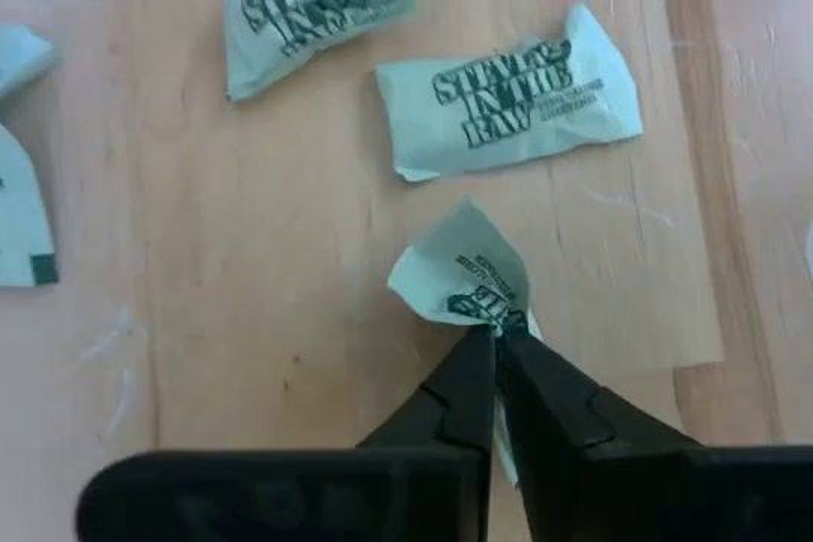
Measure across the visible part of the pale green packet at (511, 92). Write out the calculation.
True size: about 5.8 cm
Edges: (389, 120), (627, 66)
Apparent size = sqrt((627 - 389)^2 + (120 - 66)^2) = 244 px
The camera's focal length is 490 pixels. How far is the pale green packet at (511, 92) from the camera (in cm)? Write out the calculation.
Distance = focal length * true size / apparent size = 490 * 5.8 / 244 = 11.6 cm
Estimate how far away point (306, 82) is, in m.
0.117
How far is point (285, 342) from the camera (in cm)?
11.2
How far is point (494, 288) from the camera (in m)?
0.109
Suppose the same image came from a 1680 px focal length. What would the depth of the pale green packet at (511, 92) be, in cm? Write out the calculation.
Distance = focal length * true size / apparent size = 1680 * 5.8 / 244 = 39.9 cm
